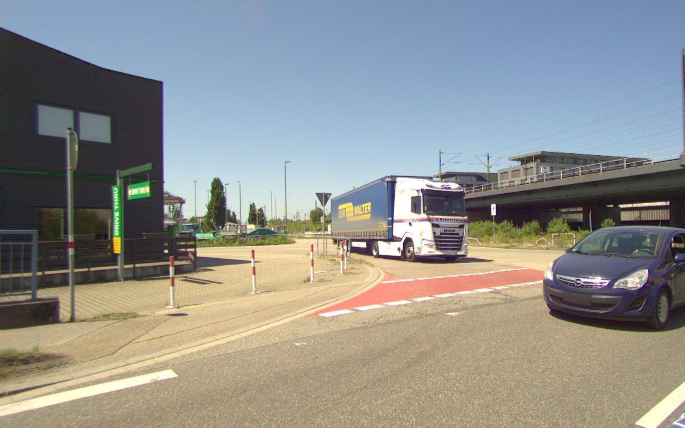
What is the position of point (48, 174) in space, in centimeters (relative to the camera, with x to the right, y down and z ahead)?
(-997, -128, 1435)

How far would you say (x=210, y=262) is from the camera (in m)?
18.5

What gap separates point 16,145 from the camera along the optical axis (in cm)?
1378

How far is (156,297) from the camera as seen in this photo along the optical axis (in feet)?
32.7

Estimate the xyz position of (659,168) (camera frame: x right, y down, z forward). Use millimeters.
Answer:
(27041, -3755, 34012)

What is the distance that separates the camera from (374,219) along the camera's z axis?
22742mm

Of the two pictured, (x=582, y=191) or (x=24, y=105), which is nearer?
(x=24, y=105)

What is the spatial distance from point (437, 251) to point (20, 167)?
15492mm

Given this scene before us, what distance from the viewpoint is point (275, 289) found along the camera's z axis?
10.2m

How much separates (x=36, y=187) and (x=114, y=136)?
10.2ft

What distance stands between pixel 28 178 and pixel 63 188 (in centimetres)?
102

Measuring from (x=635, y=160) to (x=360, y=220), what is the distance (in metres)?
28.1

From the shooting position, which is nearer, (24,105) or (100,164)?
(24,105)

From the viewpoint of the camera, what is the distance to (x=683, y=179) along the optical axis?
3400 centimetres

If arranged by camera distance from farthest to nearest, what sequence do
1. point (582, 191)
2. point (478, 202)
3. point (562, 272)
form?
1. point (478, 202)
2. point (582, 191)
3. point (562, 272)

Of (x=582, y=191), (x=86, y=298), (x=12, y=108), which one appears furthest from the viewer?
(x=582, y=191)

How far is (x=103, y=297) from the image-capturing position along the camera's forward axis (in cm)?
1019

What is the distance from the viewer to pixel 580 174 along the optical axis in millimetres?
42472

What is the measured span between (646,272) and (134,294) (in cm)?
1074

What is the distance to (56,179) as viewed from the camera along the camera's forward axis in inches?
572

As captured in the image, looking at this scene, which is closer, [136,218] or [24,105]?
[24,105]

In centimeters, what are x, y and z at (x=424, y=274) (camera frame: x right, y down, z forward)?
(253, 181, 1255)

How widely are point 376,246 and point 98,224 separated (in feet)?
47.1
